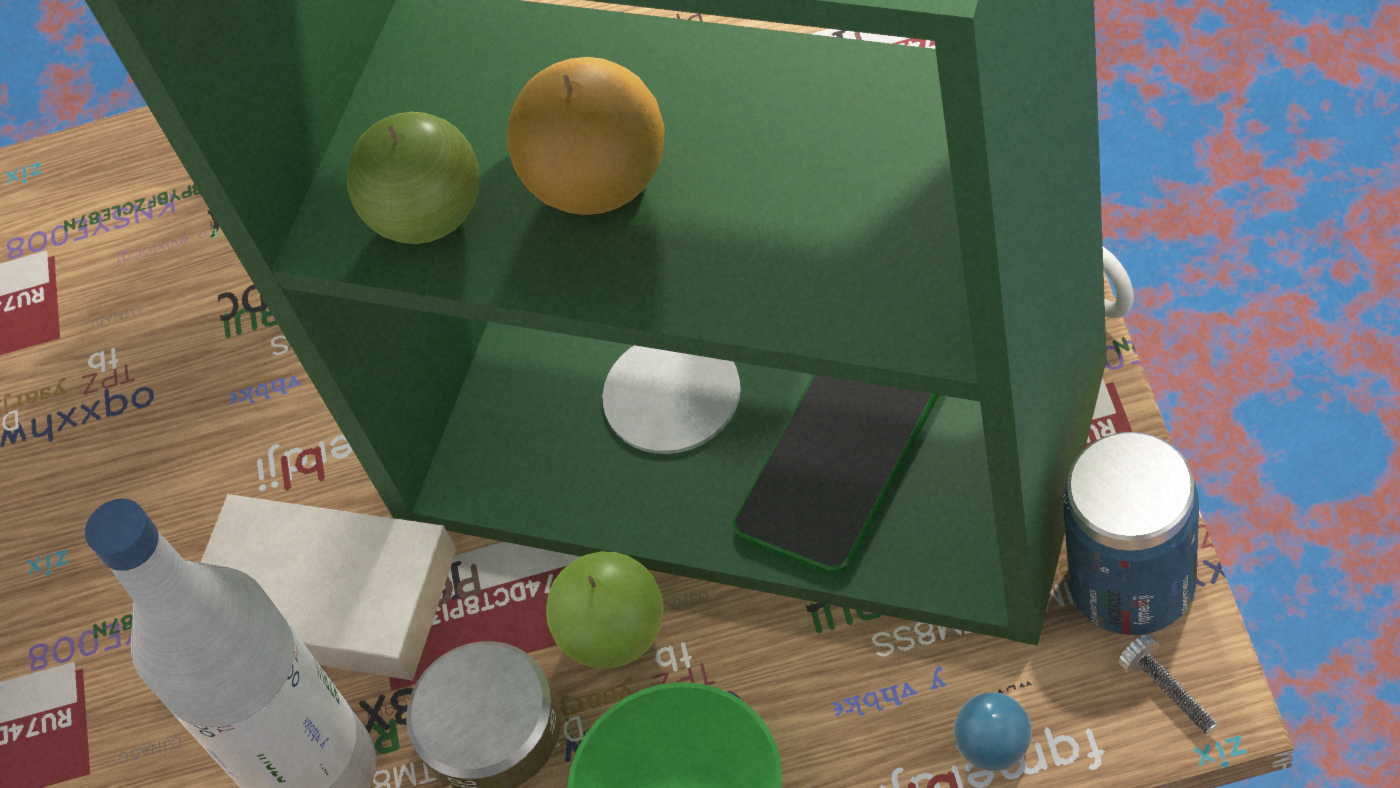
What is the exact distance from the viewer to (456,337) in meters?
1.405

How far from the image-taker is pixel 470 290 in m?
1.135

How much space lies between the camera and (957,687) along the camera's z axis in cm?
127.7

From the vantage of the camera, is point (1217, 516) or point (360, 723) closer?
point (360, 723)

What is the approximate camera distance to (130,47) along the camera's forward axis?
1017 mm

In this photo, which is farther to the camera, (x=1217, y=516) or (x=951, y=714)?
(x=1217, y=516)

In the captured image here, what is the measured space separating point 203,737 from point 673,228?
1.210 ft

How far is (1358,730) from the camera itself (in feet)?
7.001

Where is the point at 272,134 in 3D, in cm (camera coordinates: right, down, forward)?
(-21.7, -13.2, 114.2)

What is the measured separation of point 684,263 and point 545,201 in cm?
7.6

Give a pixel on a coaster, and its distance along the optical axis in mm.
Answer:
[669, 399], 1389 mm

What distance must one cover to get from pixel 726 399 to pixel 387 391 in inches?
8.21

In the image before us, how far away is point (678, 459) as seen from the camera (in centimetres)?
137.0

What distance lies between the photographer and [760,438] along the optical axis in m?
1.368

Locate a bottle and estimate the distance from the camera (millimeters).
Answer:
(230,663), 1139 millimeters

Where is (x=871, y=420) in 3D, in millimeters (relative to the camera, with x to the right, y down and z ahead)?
(103, 16, 1351)

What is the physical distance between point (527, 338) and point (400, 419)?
0.411ft

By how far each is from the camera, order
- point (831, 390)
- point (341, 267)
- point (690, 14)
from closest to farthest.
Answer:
point (341, 267), point (831, 390), point (690, 14)

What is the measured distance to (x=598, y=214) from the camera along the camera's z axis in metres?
1.146
